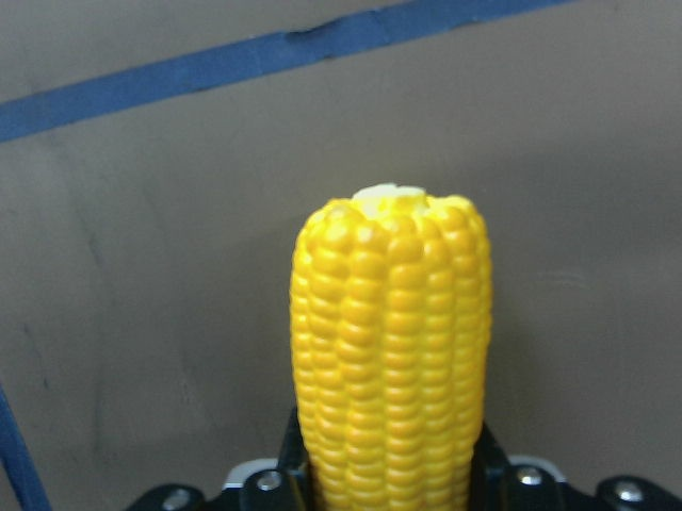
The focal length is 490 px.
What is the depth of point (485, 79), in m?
0.138
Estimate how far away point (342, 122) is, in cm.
14.0
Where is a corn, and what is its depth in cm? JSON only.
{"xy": [391, 290], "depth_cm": 10.3}
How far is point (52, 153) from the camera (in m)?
0.141
